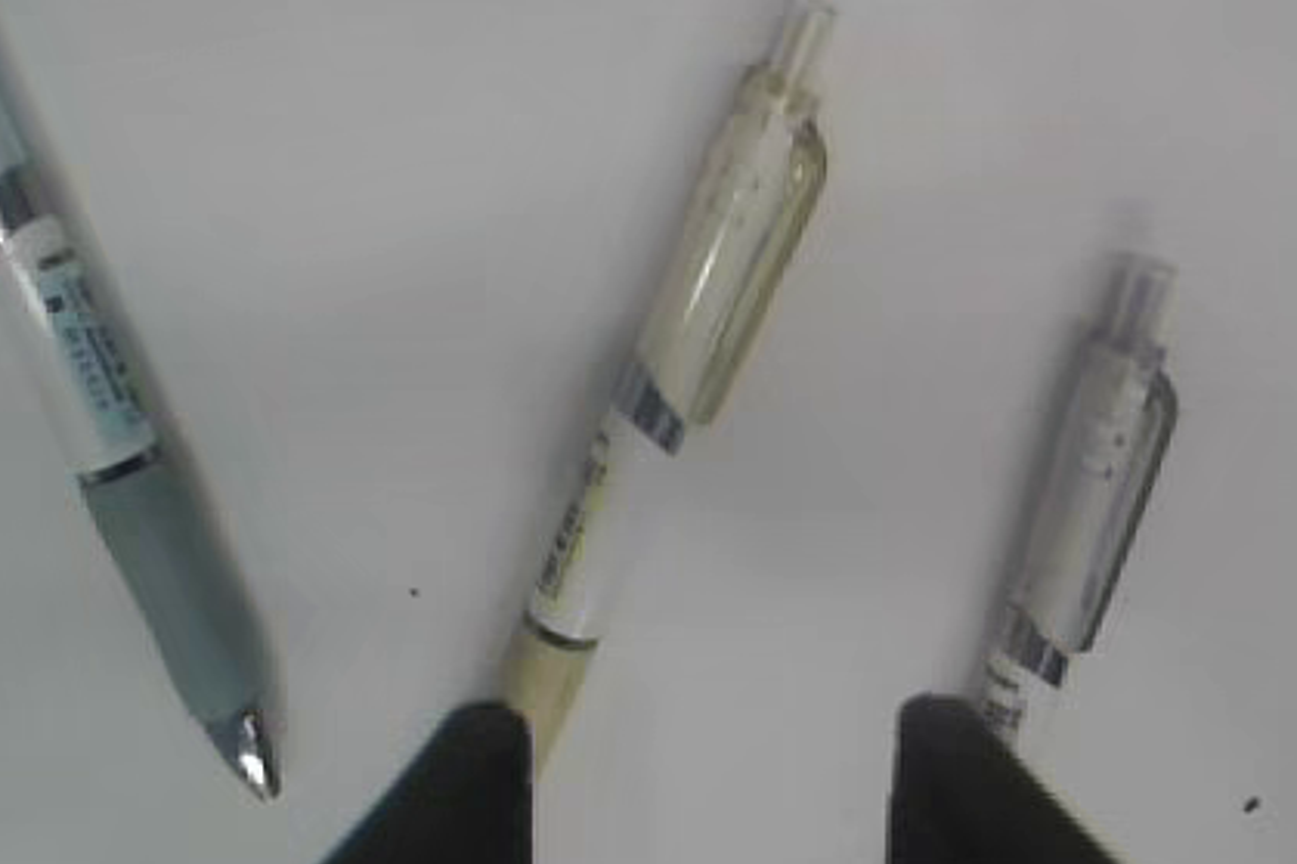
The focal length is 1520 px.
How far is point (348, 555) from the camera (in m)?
0.22
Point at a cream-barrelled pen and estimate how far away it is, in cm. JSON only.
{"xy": [763, 174], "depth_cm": 20.2}
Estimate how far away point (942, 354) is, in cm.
21.7
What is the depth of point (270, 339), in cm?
21.2
